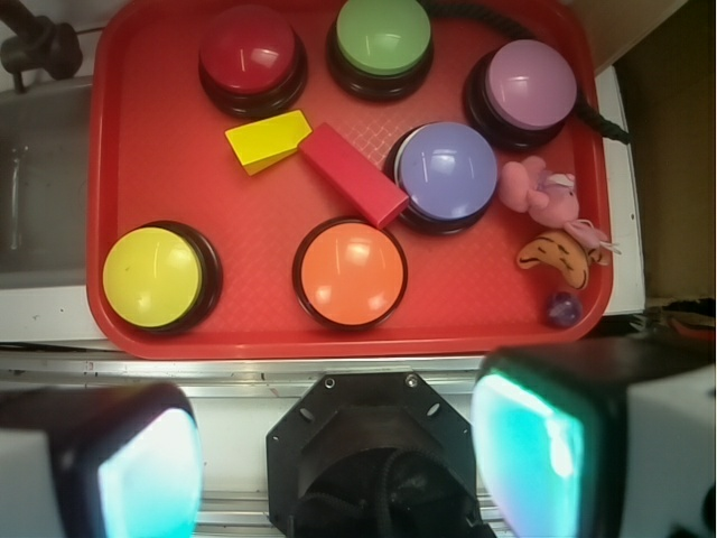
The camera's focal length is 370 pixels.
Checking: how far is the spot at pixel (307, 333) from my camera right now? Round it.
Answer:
The image puts the spot at pixel (307, 333) at a depth of 0.29 m.
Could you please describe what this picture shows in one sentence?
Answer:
A red tray seen from above holds six round, coloured push buttons, a yellow block, a red block and a few small toys, with dark gripper parts at the bottom of the view.
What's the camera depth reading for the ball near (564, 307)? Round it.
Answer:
The distance between the camera and the ball near (564, 307) comes out to 0.28 m.
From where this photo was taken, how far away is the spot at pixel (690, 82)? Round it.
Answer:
The spot at pixel (690, 82) has a depth from the camera of 0.25 m.
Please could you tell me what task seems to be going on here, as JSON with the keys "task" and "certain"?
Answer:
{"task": "possibly pressing buttons or handling the objects on the tray", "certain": false}
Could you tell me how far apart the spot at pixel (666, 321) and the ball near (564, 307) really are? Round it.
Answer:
The segment joining the spot at pixel (666, 321) and the ball near (564, 307) has a length of 0.11 m.
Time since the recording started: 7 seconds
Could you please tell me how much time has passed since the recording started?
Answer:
7 seconds
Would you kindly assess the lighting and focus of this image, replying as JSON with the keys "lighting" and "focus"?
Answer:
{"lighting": "bright enough to see clearly, with shiny reflections on the buttons", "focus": "the tray is fairly sharp, while the nearby parts at the bottom corners are blurry"}
